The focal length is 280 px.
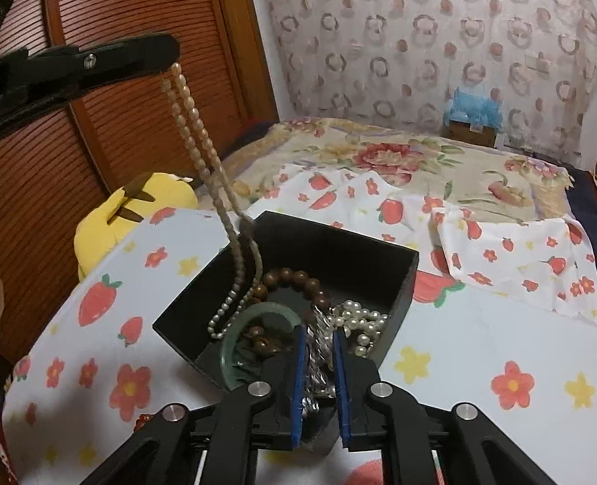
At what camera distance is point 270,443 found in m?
0.06

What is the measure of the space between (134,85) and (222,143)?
497 mm

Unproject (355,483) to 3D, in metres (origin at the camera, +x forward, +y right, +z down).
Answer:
(0.110, 0.030, 0.137)

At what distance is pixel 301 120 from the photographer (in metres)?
1.33

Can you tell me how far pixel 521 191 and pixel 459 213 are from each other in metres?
0.41

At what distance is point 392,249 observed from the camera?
16.6 cm

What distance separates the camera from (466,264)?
49.7 cm

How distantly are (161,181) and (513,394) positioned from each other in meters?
0.79

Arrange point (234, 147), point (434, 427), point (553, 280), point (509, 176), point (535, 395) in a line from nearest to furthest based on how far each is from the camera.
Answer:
point (434, 427), point (535, 395), point (553, 280), point (509, 176), point (234, 147)

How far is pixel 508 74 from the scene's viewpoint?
1.10m

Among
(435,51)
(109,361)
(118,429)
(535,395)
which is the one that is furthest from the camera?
(435,51)

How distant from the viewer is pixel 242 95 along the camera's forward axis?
3.793 ft

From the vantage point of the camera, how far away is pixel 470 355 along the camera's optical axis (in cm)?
15.1

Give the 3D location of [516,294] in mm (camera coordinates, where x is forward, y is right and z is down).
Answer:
(383, 397, 87)

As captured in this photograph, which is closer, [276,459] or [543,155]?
[276,459]

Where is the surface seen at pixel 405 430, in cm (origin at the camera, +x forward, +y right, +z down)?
(5.5, 2.7, 4.8)

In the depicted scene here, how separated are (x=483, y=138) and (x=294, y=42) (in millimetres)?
1495

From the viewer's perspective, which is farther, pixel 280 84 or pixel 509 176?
pixel 280 84

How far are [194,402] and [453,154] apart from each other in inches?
44.10

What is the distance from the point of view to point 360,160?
39.70 inches

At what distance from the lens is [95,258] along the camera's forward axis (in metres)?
0.50

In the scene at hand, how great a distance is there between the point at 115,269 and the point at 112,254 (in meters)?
0.05

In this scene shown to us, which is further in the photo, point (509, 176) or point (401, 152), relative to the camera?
point (401, 152)
